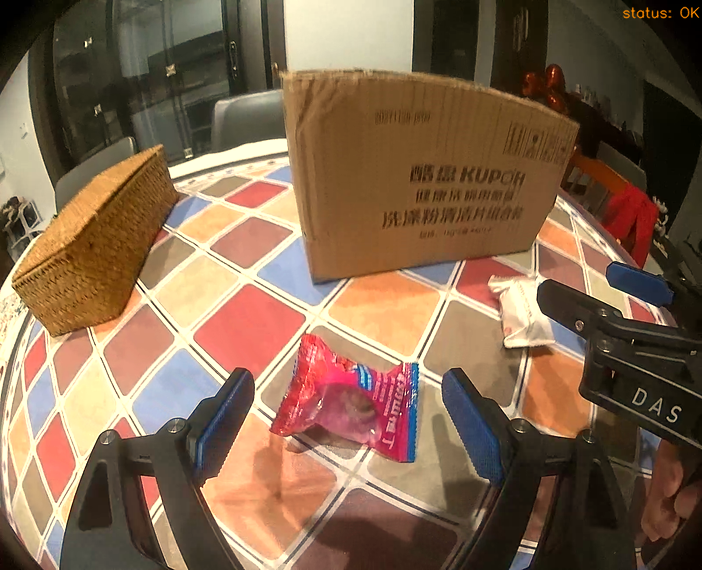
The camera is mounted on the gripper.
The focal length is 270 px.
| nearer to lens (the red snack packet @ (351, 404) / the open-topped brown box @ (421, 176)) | red snack packet |
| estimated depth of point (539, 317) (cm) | 15.7 |
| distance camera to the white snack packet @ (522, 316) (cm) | 16.0 |
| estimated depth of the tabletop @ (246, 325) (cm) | 18.7 |
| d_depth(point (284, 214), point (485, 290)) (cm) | 7.7 |
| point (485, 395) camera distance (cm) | 14.8 |
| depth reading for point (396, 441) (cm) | 12.3 |
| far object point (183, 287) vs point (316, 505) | point (183, 287) |
